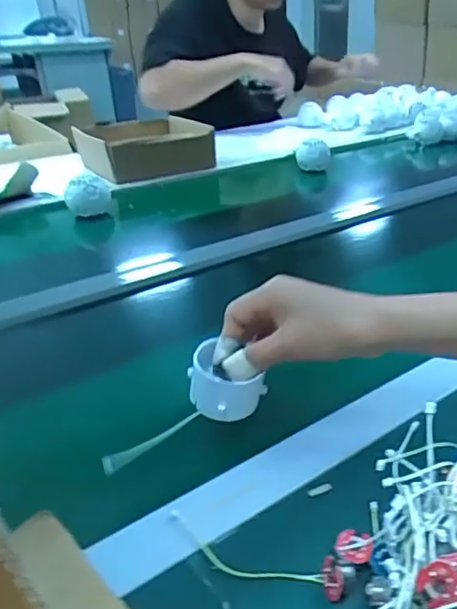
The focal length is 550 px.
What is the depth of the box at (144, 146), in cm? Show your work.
Endpoints: (77, 152), (215, 139)
Physical size ≈ 26.1 cm
Apparent size = √((215 - 77)² + (152 - 139)²) = 139 px
Distance = focal length · physical size / apparent size = 550 · 26.1 / 139 = 103.3 cm
